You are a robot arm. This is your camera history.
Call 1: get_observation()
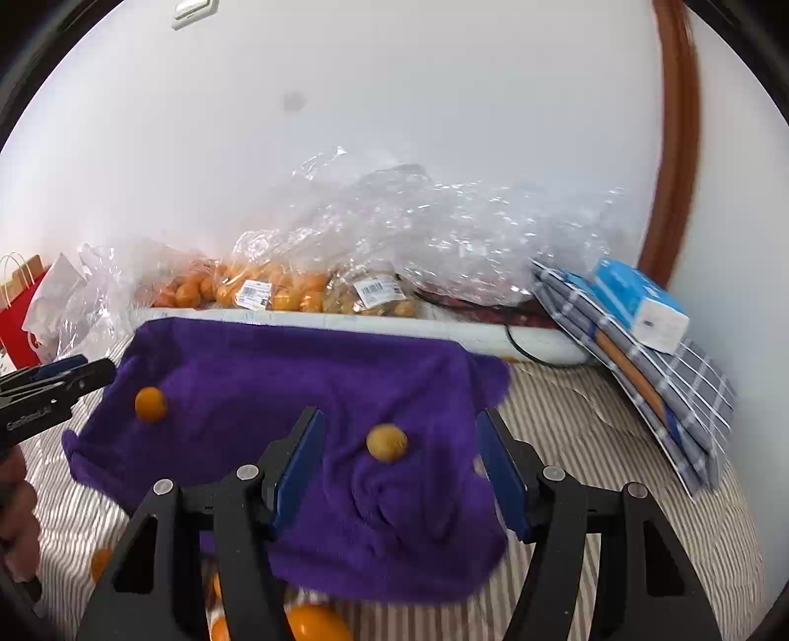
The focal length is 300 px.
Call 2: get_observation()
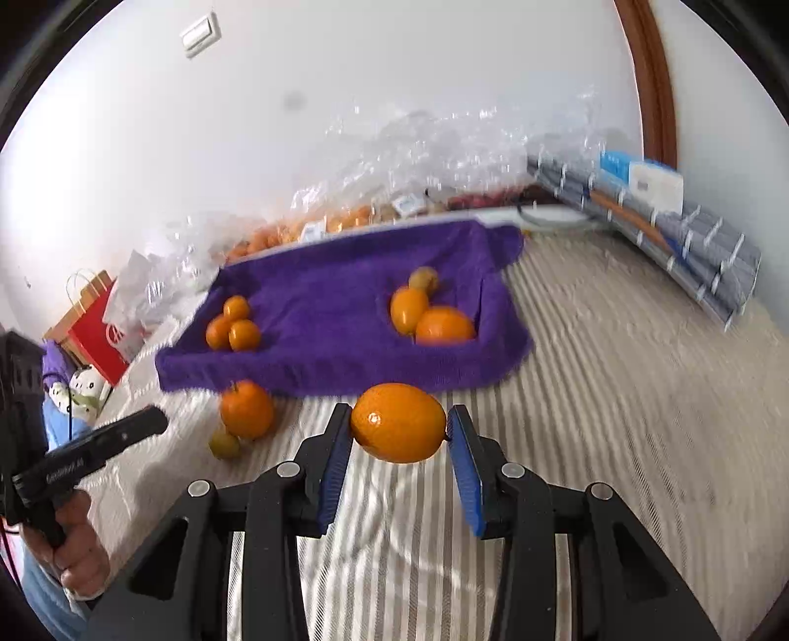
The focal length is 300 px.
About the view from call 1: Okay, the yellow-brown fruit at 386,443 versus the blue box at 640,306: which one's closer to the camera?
The yellow-brown fruit.

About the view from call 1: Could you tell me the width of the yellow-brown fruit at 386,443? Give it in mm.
29 millimetres.

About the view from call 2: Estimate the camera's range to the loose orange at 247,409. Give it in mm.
190 millimetres.

